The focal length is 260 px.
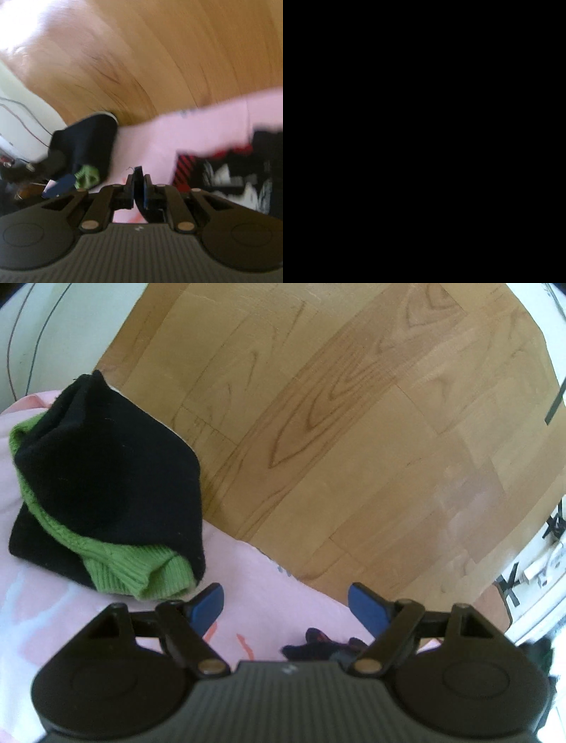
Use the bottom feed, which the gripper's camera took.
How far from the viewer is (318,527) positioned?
361mm

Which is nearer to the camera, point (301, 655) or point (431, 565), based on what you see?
point (301, 655)

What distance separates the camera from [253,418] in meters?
0.286

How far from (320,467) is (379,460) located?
0.246 feet

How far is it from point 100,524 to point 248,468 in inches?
7.89

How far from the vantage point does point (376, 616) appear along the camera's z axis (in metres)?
0.109

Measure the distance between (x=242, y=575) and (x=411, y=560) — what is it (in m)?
0.264

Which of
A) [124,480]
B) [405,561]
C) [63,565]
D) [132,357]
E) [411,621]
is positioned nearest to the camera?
[411,621]

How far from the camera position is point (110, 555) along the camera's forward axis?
147 mm

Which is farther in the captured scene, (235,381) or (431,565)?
(431,565)

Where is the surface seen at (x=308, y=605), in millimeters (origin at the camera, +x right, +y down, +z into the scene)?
(26, 111, 353)

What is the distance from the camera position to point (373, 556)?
15.20 inches

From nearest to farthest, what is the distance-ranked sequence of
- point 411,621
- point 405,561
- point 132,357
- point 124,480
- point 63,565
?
point 411,621, point 63,565, point 124,480, point 132,357, point 405,561

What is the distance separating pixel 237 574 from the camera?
0.967 ft

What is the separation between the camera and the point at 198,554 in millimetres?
200

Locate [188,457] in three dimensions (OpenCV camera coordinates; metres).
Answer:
(-0.103, -0.069, 0.252)

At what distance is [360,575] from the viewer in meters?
0.401

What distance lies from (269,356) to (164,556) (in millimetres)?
229

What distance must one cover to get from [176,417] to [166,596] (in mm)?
217

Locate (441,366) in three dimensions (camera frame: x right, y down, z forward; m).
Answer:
(0.183, -0.192, 0.240)

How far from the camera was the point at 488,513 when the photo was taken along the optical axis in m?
0.346

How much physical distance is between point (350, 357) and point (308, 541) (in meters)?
0.247

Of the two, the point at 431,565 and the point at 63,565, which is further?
the point at 431,565
